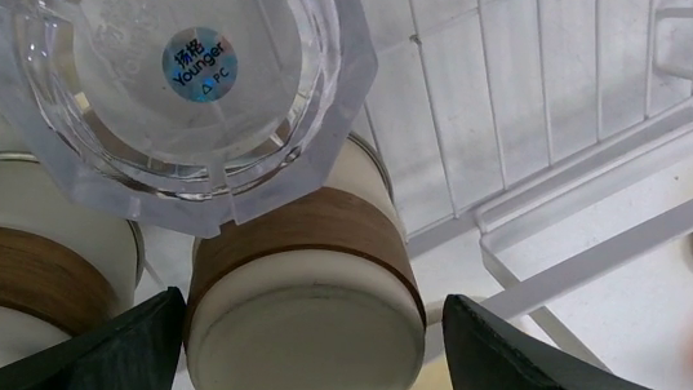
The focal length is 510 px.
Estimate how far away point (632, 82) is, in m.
0.284
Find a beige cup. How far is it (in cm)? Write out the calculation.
Location: (303, 345)
Edges: (187, 336), (408, 264)
Apparent span = √((408 − 187)² + (336 − 264)²) = 232 px
Real span ≈ 6.1 cm
Distance from the camera = focal length × real span ÷ apparent span = 510 × 6.1 ÷ 232 = 13.4 cm
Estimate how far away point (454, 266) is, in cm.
31.4
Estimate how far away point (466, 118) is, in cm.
26.3
